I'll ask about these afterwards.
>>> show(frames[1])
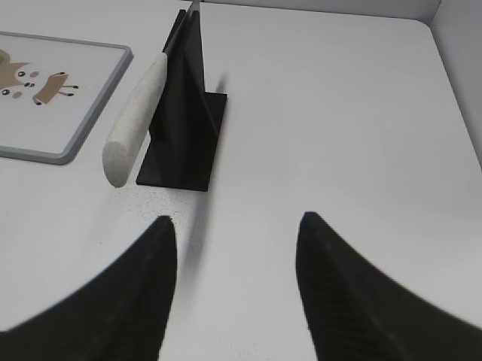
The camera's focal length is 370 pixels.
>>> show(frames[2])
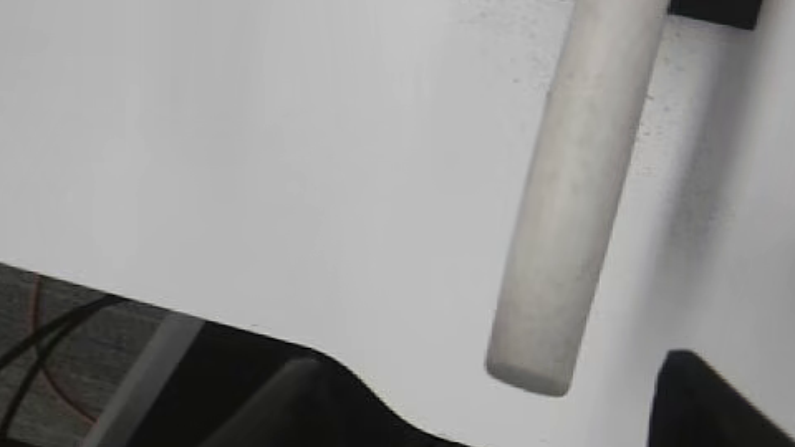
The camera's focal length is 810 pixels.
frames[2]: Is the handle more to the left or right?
Right

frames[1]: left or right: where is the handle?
Left

